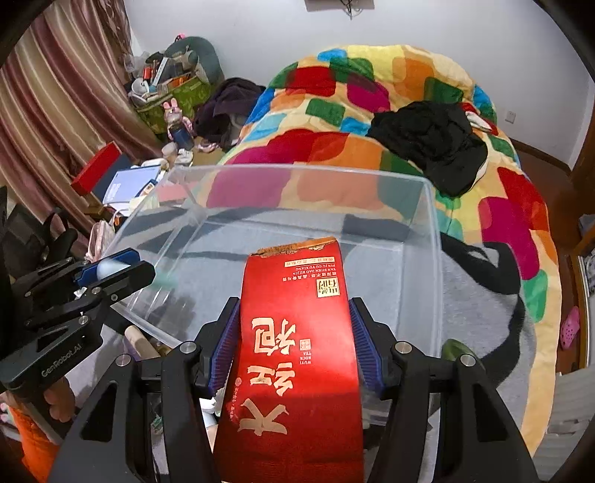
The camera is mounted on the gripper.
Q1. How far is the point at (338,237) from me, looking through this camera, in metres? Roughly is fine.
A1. About 0.22 m.

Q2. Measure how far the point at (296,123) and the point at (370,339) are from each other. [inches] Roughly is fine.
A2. Just about 21 in.

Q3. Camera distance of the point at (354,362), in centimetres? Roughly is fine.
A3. Maybe 8 cm.

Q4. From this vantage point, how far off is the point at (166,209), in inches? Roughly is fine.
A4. It's about 9 in away.

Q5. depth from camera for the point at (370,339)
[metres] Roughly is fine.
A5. About 0.08 m from the camera.

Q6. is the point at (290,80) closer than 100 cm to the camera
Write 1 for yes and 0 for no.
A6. 1

